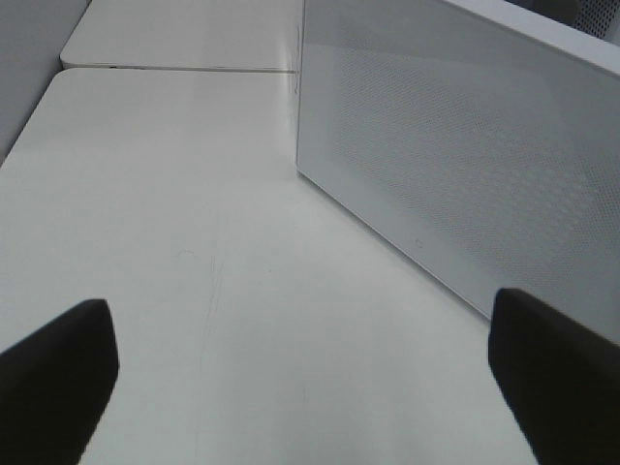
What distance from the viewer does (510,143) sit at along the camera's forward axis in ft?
1.108

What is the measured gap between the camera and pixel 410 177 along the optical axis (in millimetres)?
429

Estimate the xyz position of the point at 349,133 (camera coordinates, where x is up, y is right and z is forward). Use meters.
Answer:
(0.076, 0.040, 0.463)

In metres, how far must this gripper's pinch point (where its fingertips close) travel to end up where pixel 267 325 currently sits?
0.318

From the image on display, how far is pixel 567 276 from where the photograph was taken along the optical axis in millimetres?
348

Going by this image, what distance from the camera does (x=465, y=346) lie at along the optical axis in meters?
0.422

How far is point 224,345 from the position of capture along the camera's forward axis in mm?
415

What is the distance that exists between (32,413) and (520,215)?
1.123 ft

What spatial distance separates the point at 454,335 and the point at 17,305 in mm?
394

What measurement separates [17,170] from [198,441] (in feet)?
1.294

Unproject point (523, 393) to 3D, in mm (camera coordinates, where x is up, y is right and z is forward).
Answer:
(-41, 48, 107)

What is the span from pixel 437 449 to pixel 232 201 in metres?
0.318

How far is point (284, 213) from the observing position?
0.527 m

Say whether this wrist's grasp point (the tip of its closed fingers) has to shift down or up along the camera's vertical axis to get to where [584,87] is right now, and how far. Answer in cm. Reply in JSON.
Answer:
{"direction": "up", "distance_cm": 10.4}

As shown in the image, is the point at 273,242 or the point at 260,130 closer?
the point at 273,242

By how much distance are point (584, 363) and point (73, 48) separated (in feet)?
2.776

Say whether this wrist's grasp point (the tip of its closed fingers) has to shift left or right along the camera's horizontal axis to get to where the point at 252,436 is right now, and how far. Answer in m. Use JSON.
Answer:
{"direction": "left", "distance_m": 0.042}

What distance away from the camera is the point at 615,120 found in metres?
0.278

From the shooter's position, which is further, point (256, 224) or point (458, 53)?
point (256, 224)

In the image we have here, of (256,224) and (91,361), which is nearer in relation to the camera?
(91,361)

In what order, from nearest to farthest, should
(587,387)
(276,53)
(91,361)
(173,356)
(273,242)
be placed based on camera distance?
(587,387) → (91,361) → (173,356) → (273,242) → (276,53)

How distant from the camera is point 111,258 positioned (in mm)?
477

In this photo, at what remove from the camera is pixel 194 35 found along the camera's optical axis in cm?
80.8

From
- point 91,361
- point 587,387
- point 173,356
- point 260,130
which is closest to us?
point 587,387

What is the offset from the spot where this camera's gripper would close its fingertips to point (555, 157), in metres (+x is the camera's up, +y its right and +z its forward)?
(0.067, 0.162, 0.196)

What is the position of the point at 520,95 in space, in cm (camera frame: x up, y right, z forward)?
(7.6, 13.9, 31.6)

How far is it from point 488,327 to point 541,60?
0.243 m
